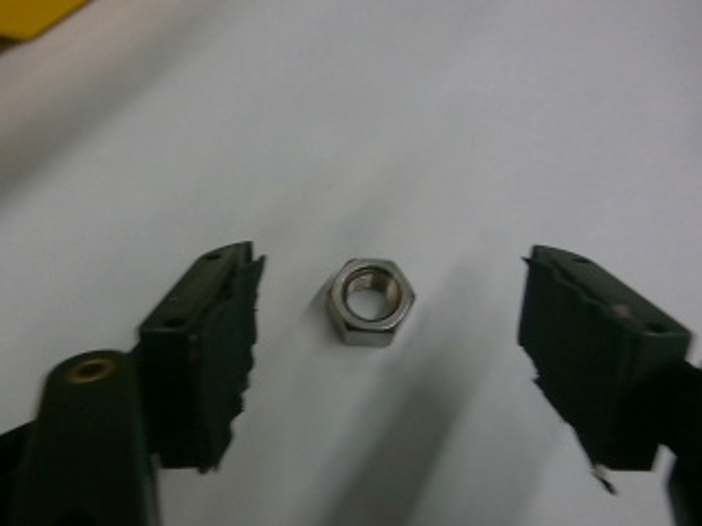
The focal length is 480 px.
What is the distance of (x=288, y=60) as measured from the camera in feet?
0.56

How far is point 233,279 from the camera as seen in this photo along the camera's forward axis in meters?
0.09

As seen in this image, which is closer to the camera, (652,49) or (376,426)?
(376,426)

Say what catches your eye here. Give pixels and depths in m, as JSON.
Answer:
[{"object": "small silver hex nut", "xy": [371, 301], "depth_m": 0.130}]

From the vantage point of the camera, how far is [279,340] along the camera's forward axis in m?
0.12

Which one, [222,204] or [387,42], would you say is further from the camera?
[387,42]

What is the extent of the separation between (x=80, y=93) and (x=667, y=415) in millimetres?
182

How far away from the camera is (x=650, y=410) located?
0.230 ft

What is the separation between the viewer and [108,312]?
0.12 meters

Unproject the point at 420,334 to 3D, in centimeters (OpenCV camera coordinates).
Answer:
(1.9, 1.9, 12.9)

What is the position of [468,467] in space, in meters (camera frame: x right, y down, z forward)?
(0.028, 0.050, 0.115)

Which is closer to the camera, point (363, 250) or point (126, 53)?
point (363, 250)

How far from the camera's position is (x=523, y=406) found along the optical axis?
12.3 centimetres

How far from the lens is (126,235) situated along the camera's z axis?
0.14m

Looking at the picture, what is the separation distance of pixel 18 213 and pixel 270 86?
3.49 inches

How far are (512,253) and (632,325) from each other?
74 mm

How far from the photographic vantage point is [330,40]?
17.8cm
